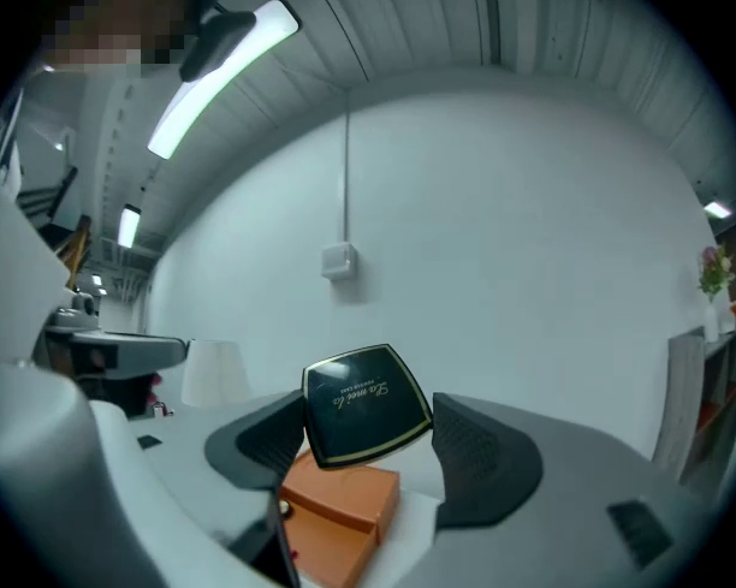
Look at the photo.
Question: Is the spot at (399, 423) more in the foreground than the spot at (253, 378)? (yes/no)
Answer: yes

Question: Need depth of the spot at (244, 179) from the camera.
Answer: ~91.5cm

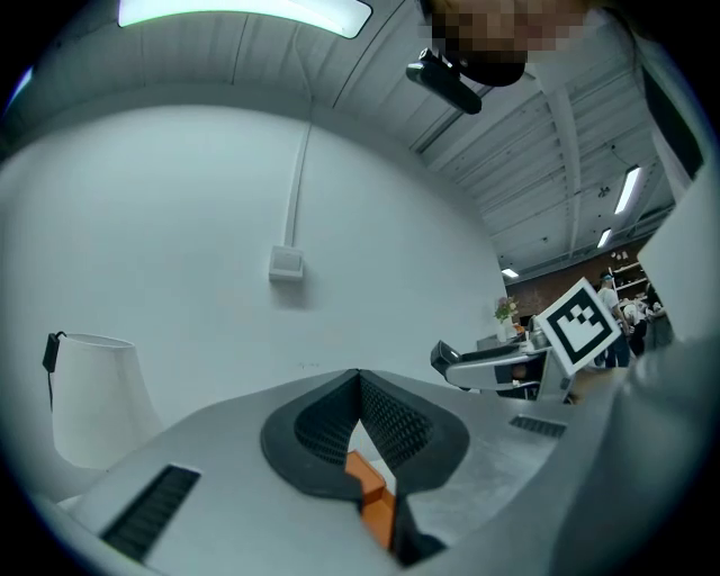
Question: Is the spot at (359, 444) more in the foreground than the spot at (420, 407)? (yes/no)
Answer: no

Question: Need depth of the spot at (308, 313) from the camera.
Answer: ~45.4cm

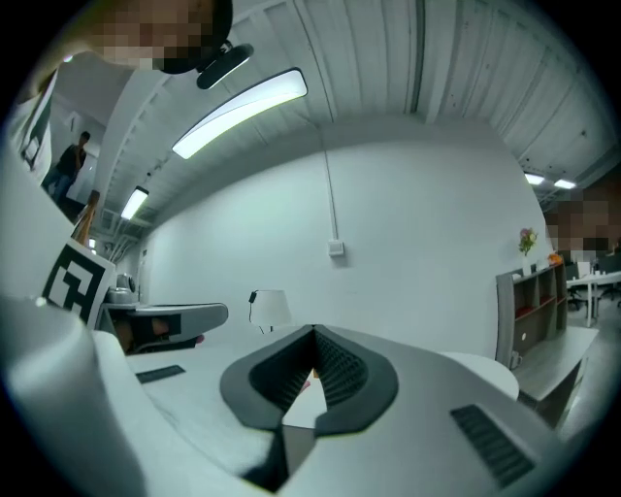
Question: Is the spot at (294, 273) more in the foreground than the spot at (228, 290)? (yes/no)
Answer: yes

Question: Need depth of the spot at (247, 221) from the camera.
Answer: ~113.3cm

